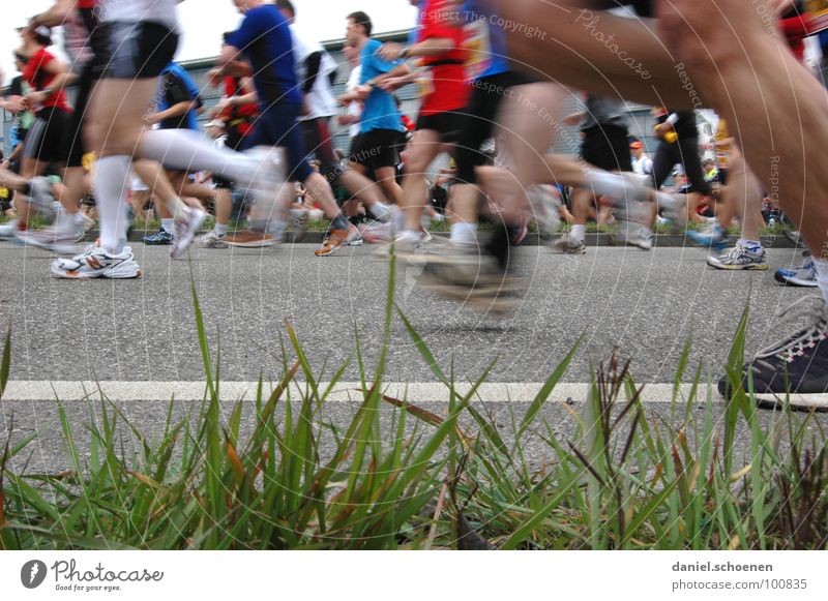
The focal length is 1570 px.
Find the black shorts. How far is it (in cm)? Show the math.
Pixel: (482, 120)
Edge pixels: (457, 179), (503, 72)
Apparent size = √((503 - 457)² + (179 - 72)²) = 116 px
Actual size ≈ 35.2 cm
Distance from the camera = focal length × actual size / apparent size = 1570 × 35.2 / 116 = 476.4 cm
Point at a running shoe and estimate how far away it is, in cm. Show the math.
Pixel: (470, 278)
Edge pixels: (424, 262), (519, 297)
Apparent size = √((519 - 424)² + (297 - 262)²) = 101 px
Actual size ≈ 30.5 cm
Distance from the camera = focal length × actual size / apparent size = 1570 × 30.5 / 101 = 474.1 cm
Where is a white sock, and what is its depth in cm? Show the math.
Pixel: (197, 154)
Edge pixels: (141, 139), (256, 172)
Apparent size = √((256 - 141)² + (172 - 139)²) = 120 px
Actual size ≈ 34.8 cm
Distance from the camera = focal length × actual size / apparent size = 1570 × 34.8 / 120 = 455.3 cm
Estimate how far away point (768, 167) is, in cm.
373.6
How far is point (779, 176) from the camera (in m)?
3.76
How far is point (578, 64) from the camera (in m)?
3.83
